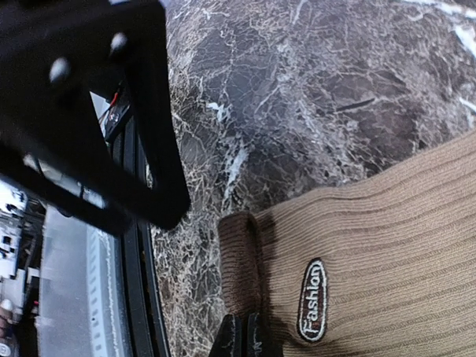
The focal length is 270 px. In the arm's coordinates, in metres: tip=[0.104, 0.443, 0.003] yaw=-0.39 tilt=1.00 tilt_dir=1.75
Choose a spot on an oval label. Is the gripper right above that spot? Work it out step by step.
Oval label: pixel (311, 320)
Where the gripper would land: (245, 326)
Offset right in the image ≈ 0.024 m
Offset up in the image ≈ 0.004 m
Image right, in the arm's axes = (cos(yaw), sin(yaw)) = (cos(-0.39), sin(-0.39)) = (0.925, -0.380)
Image up, in the arm's axes = (-sin(yaw), cos(yaw)) = (0.380, 0.925)
Move = offset right × image right + offset up × image up = 0.024 × (0.925, -0.380) + 0.004 × (0.380, 0.925) = (0.024, -0.005) m
Goal = tip + move = (0.104, 0.443) + (0.024, -0.005) = (0.128, 0.438) m
Distance to move = √(0.024² + (-0.005)²) = 0.025 m
Lined up (within 0.02 m)? 0.025 ≥ 0.02, so no
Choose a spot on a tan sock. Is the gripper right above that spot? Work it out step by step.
Tan sock: pixel (401, 245)
Where the gripper would land: (245, 326)
Offset right in the image ≈ 0.057 m
Offset up in the image ≈ 0.025 m
Image right, in the arm's axes = (cos(yaw), sin(yaw)) = (cos(-0.39), sin(-0.39)) = (0.925, -0.380)
Image up, in the arm's axes = (-sin(yaw), cos(yaw)) = (0.380, 0.925)
Move = offset right × image right + offset up × image up = 0.057 × (0.925, -0.380) + 0.025 × (0.380, 0.925) = (0.062, 0.001) m
Goal = tip + move = (0.104, 0.443) + (0.062, 0.001) = (0.166, 0.444) m
Distance to move = √(0.062² + 0.001²) = 0.062 m
Lined up (within 0.02 m)? 0.062 ≥ 0.02, so no
